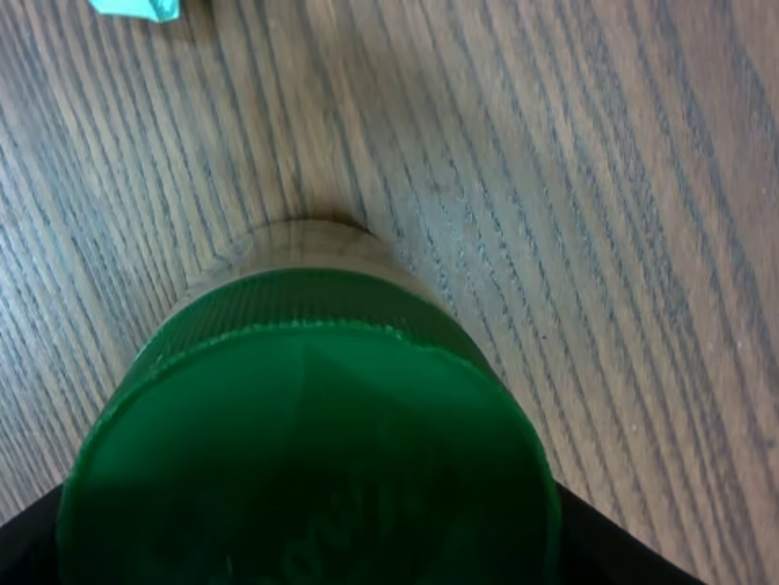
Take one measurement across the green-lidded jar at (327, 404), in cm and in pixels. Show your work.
Physical size: about 4.9 cm
Opposite edges: (108, 404), (515, 404)
Size in the image = 515 - 108 = 407 px
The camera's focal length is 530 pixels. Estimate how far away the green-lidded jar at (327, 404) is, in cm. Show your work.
Distance = focal length * physical size / size in the image = 530 * 4.9 / 407 = 6.4 cm
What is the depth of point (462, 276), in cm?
14.9
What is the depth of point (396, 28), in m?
0.132
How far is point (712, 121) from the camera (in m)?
0.141
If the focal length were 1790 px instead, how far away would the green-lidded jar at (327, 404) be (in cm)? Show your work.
Distance = focal length * physical size / size in the image = 1790 * 4.9 / 407 = 21.6 cm
